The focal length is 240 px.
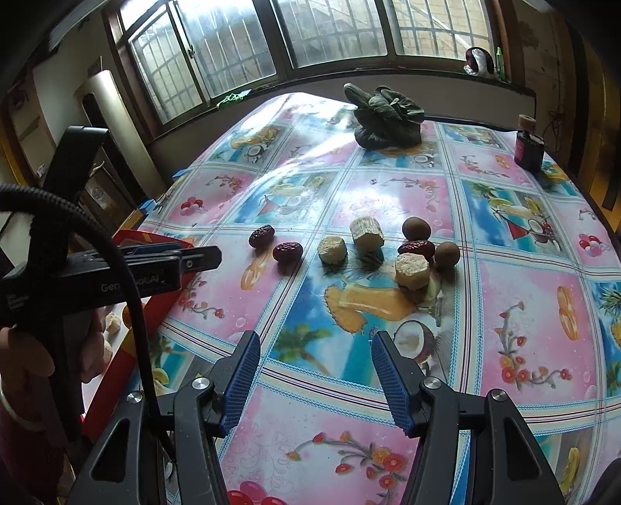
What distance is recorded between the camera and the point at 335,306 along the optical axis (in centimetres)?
18.5

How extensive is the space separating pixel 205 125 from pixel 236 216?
1.499 meters

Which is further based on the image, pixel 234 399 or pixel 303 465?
pixel 303 465

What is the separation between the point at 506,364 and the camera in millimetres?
116

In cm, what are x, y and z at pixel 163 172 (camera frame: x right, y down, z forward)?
(-131.4, -91.5, 166.7)

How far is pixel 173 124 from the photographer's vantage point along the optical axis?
1.440m

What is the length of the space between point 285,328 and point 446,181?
0.263 meters

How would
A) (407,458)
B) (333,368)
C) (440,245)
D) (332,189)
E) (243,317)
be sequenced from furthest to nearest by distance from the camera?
(332,189), (243,317), (440,245), (333,368), (407,458)

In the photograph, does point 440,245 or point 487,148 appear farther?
point 487,148

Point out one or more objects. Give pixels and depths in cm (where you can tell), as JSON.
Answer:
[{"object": "small dark bottle", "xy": [528, 150]}, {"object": "dark leafy vegetable", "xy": [388, 121], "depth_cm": 32.7}]

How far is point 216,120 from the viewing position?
4.081ft

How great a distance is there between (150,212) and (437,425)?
510 millimetres

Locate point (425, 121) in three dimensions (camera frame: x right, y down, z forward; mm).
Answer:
(265, -361, 429)

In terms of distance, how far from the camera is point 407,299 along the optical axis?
0.172 meters

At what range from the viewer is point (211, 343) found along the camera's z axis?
0.614 ft

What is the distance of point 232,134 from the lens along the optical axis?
0.434m

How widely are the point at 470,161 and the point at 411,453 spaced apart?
0.387m

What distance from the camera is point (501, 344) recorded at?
0.412 ft
